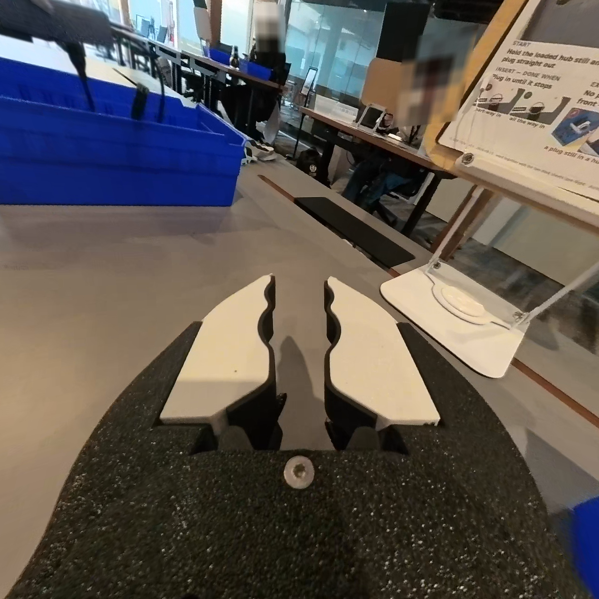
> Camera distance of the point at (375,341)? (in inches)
About 3.3 in.
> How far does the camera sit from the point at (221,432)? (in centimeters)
I'd estimate 6.2 cm.
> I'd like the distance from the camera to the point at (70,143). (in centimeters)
Estimated at 25.9 cm.
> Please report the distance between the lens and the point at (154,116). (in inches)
It's about 17.0 in away.
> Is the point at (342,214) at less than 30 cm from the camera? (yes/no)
No
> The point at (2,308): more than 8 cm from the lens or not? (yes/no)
Yes
